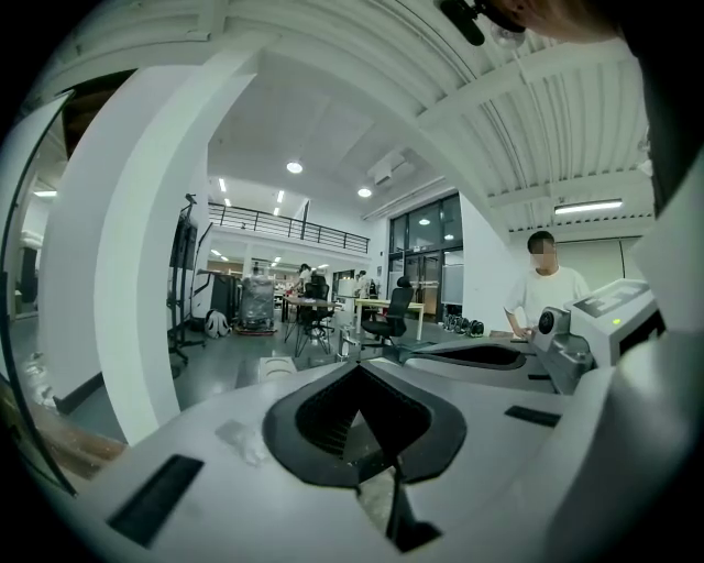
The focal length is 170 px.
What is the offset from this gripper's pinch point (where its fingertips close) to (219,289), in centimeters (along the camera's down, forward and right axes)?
(9.1, 217.9, -224.4)

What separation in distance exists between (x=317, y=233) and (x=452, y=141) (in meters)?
5.560

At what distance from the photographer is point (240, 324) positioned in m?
2.452

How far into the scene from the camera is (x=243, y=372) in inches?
21.09

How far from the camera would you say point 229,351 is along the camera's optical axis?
1686 millimetres

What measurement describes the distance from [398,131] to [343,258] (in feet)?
18.195

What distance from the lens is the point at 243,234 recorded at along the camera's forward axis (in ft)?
14.822

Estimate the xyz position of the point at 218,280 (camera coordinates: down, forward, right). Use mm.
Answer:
(0, 2279, -2250)

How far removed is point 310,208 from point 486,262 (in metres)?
6.291

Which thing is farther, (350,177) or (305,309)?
(350,177)

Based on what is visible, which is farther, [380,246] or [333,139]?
[380,246]

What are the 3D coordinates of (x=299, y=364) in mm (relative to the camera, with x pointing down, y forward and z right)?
(373, 677, -249)

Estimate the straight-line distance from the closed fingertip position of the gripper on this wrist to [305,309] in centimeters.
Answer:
320.1

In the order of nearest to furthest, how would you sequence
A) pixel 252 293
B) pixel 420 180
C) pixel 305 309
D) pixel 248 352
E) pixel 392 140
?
pixel 248 352, pixel 252 293, pixel 305 309, pixel 392 140, pixel 420 180

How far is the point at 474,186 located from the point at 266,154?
225.93 inches

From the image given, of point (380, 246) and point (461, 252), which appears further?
point (380, 246)

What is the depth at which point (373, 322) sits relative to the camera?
234.3cm

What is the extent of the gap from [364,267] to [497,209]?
218.19 inches

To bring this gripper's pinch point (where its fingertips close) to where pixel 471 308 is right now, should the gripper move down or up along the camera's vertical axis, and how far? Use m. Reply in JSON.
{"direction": "down", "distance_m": 0.652}

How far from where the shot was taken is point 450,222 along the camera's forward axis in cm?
479.6

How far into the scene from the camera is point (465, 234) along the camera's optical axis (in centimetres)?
395.1

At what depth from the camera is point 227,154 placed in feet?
12.291

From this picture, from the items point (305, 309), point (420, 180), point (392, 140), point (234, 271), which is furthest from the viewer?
point (234, 271)

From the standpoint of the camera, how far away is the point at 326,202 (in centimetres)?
658.1

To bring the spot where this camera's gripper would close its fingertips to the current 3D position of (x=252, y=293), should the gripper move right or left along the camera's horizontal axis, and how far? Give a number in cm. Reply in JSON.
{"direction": "left", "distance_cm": 167.3}

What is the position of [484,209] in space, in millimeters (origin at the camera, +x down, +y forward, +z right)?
(-1100, 2065, 1975)

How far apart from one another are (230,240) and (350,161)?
14.921ft
